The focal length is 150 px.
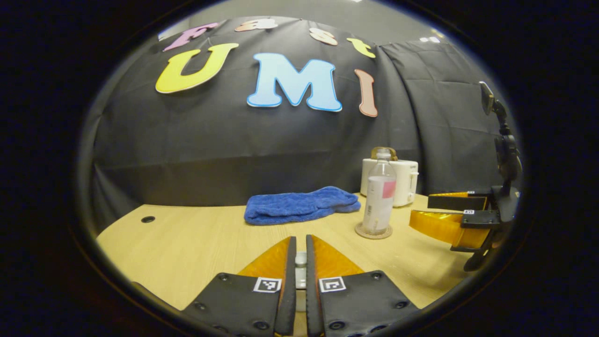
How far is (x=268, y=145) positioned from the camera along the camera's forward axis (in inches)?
19.70

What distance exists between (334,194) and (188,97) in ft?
2.32

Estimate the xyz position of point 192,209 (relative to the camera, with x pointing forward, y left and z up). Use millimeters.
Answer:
(429, 389, -151)

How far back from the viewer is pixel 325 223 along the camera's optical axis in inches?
15.01

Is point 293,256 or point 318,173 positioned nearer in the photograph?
point 293,256

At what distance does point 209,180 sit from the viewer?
458 mm

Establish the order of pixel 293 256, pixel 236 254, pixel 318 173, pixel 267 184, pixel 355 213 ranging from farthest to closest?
pixel 318 173
pixel 267 184
pixel 355 213
pixel 236 254
pixel 293 256

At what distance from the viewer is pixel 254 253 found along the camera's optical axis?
0.24m

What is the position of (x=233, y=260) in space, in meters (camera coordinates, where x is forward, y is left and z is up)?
(0.208, 0.120, -0.180)

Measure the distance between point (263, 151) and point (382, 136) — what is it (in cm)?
58.0

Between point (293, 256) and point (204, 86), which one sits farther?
point (204, 86)

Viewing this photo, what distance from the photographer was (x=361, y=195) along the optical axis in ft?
1.97

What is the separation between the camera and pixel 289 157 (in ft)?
1.73

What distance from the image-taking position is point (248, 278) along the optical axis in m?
0.06

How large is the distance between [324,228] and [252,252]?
0.19 meters

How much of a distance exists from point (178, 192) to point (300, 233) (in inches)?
18.84

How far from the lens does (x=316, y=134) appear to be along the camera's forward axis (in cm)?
54.7

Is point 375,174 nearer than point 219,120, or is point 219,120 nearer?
point 375,174

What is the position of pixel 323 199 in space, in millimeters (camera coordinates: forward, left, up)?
(498, -81, -100)

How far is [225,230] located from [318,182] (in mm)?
389

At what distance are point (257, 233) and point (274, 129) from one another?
38.1 centimetres

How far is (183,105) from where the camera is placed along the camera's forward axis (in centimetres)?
37.6

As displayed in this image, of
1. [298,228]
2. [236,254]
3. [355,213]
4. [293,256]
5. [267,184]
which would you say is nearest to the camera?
[293,256]
